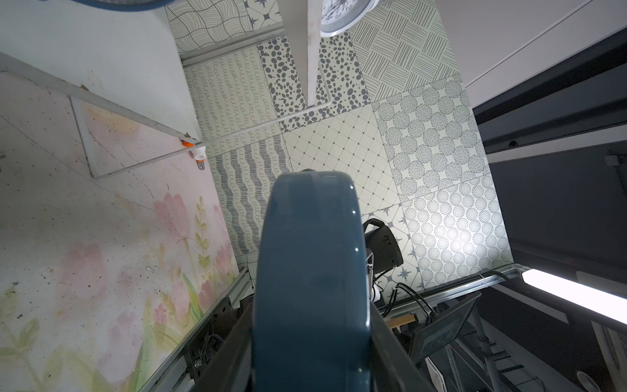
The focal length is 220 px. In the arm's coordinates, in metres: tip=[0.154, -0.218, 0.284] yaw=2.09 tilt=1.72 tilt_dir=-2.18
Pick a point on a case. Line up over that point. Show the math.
Case: pixel (311, 272)
Spot straight below the gripper: left of the picture
Gap right in the picture ≈ -0.024 m, after correcting for the viewing angle (in raw pixels, the point is right of the landing spot)
Gap up in the picture ≈ -0.021 m
Picture right, in the arm's axes = (cos(yaw), sin(yaw)) = (cos(2.09), sin(2.09)) = (-0.496, 0.868)
Picture up, in the arm's axes = (-sin(yaw), cos(yaw)) = (-0.868, -0.496)
Move = gap right × picture right + gap up × picture up = -0.024 × (-0.496, 0.868) + (-0.021) × (-0.868, -0.496) = (0.030, -0.010) m
Target = tip + move = (0.154, -0.218) + (0.030, -0.010) = (0.184, -0.228) m
Distance to move = √(0.030² + (-0.010)²) = 0.032 m
Lined up before moving (within 0.02 m)? 0.032 ≥ 0.02, so no
